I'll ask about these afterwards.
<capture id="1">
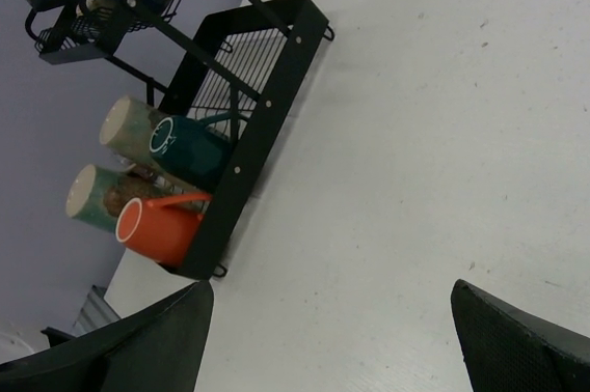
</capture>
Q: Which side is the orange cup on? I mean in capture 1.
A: left
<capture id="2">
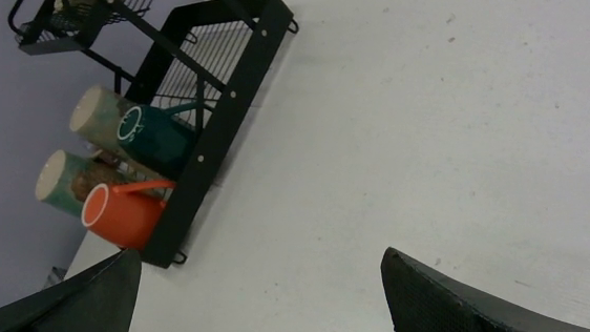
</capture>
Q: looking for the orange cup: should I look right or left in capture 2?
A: left
